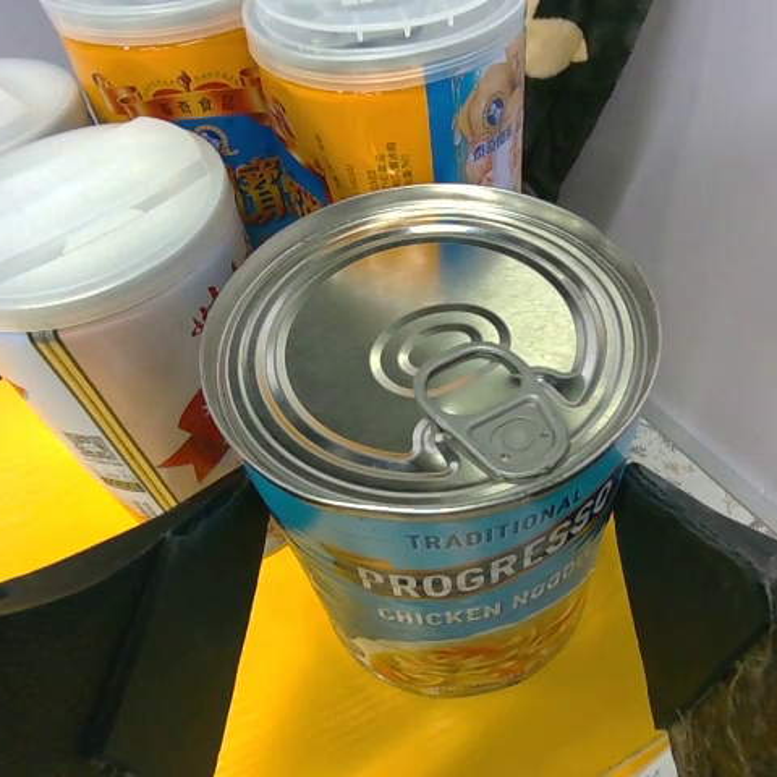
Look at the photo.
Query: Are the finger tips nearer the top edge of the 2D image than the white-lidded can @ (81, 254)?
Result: no
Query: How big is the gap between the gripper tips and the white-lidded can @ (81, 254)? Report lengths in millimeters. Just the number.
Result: 89
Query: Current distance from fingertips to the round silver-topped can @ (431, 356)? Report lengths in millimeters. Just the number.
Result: 44
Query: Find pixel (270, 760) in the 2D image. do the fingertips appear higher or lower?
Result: higher
